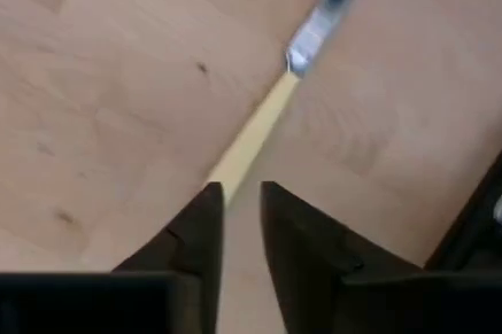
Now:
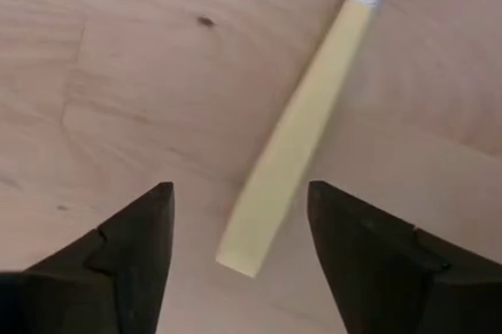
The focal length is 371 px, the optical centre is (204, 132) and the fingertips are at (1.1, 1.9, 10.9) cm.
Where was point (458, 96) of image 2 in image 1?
[341, 136]
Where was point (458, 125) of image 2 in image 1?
[339, 153]
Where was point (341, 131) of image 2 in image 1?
[272, 148]
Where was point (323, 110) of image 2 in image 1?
[263, 133]
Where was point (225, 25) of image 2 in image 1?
[214, 72]
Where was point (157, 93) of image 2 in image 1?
[164, 107]
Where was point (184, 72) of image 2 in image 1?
[183, 97]
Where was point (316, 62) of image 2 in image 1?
[264, 104]
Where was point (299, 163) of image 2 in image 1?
[245, 164]
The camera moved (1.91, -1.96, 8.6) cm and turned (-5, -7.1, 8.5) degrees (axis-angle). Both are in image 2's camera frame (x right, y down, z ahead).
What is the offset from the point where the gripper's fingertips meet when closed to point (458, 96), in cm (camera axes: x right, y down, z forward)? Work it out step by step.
Match in image 1: (341, 136)
Lens distortion: small
Corrected for the turn = (341, 136) rotated by (5, 7.1, -8.5) degrees = (393, 78)
Parallax in x = 393 - 458 = -65 px
Pixels from centre = 393 - 204 = 189 px
Depth = (focal length × move right - pixels from centre × move ahead) / parallax = (371 × 1.91 - 189 × 8.6) / (-65) = (708.61 - 1625.4) / (-65) = -916.79 / (-65) = 14.1 cm
Right of the camera ≈ 9.8 cm
Down from the camera ≈ -1.4 cm
From the fingertips = (right, down, depth) - fingertips = (9.8, -1.4, 14.1) - (1.1, 1.9, 10.9) = (8.7, -3.3, 3.2) cm
Is that point where the fingertips would close? no
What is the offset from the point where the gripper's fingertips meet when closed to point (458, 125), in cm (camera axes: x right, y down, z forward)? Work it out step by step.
Match in image 1: (339, 153)
Lens distortion: small
Corrected for the turn = (339, 153) rotated by (5, 7.1, -8.5) degrees = (393, 96)
Parallax in x = 393 - 458 = -65 px
Pixels from centre = 393 - 204 = 189 px
Depth = (focal length × move right - pixels from centre × move ahead) / parallax = (371 × 1.91 - 189 × 8.6) / (-65) = (708.61 - 1625.4) / (-65) = -916.79 / (-65) = 14.1 cm
Right of the camera ≈ 9.8 cm
Down from the camera ≈ -0.3 cm
From the fingertips = (right, down, depth) - fingertips = (9.8, -0.3, 14.1) - (1.1, 1.9, 10.9) = (8.7, -2.2, 3.2) cm
Is that point where the fingertips would close? no
